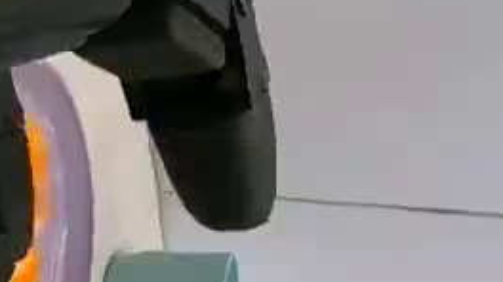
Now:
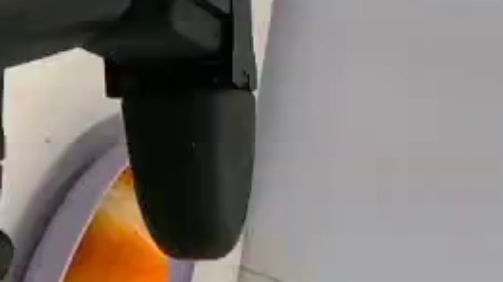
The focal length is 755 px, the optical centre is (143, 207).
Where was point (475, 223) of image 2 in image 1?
[366, 84]
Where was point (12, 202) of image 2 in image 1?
out of view
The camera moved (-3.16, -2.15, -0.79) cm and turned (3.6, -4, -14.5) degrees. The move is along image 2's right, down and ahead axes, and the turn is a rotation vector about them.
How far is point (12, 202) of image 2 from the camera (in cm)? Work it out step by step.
In image 1: out of view, so can't triangulate
Depth by eye ≈ 30.6 cm
